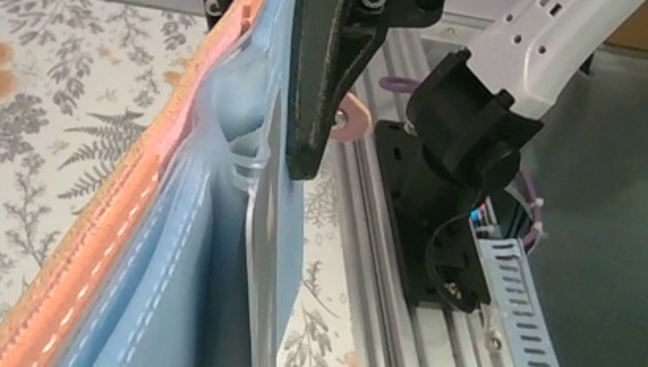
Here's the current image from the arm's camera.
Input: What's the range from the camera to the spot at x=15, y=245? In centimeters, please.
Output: Around 47.4 cm.
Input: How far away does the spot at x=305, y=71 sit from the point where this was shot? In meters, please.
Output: Around 0.146 m.
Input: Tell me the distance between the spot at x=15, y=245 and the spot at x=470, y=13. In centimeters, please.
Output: Around 60.3 cm.
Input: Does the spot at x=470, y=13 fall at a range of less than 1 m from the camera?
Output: Yes.
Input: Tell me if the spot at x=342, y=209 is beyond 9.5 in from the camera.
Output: Yes.
